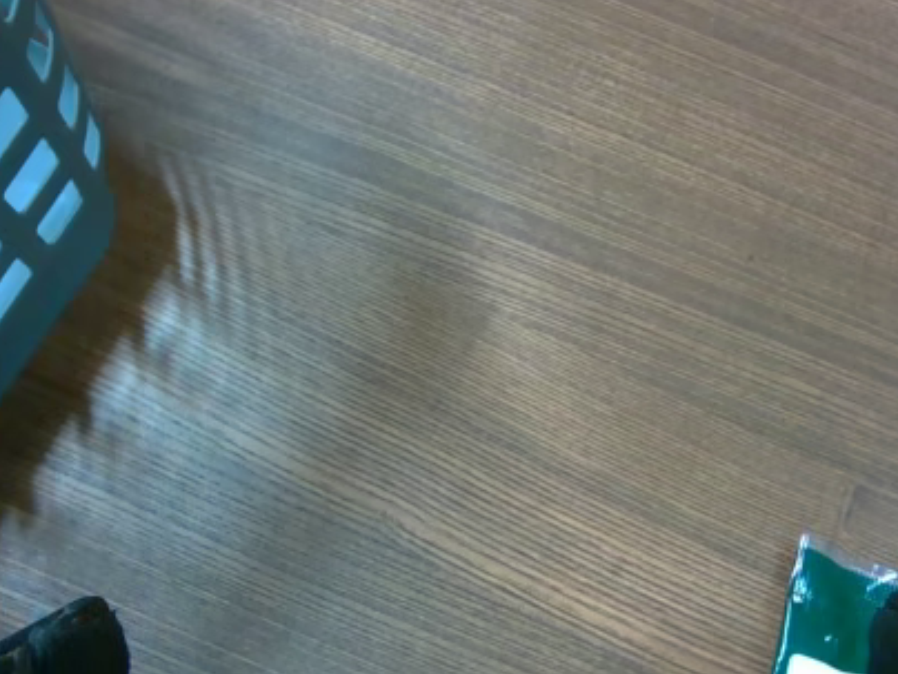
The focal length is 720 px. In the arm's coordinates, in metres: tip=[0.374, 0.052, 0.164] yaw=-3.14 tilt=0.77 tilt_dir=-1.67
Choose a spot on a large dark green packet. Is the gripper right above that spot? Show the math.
Large dark green packet: at (839, 590)
Spot straight below the gripper: (449, 619)
Error right in the picture ≈ 0.149 m
Error up in the picture ≈ 0.012 m
Picture right, in the arm's axes = (cos(yaw), sin(yaw)) = (cos(-3.14), sin(-3.14)) = (-1.000, -0.002)
Picture up, in the arm's axes = (-sin(yaw), cos(yaw)) = (0.002, -1.000)
Move = error right * picture right + error up * picture up = 0.149 * (-1.000, -0.002) + 0.012 * (0.002, -1.000) = (-0.149, -0.012) m
New position = tip + move = (0.374, 0.052) + (-0.149, -0.012) = (0.225, 0.040) m
Length of the move = sqrt((-0.149)^2 + (-0.012)^2) = 0.149 m
Lined up (within 0.02 m)? 0.149 >= 0.02, so no
